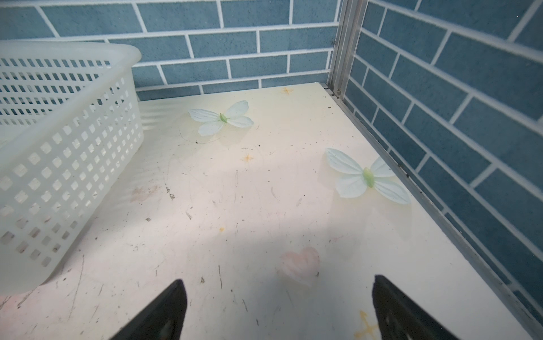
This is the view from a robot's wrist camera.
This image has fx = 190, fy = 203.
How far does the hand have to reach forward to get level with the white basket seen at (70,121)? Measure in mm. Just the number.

92

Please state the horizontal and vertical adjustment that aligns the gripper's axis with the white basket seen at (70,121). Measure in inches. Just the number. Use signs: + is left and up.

(+6.5, +2.2)

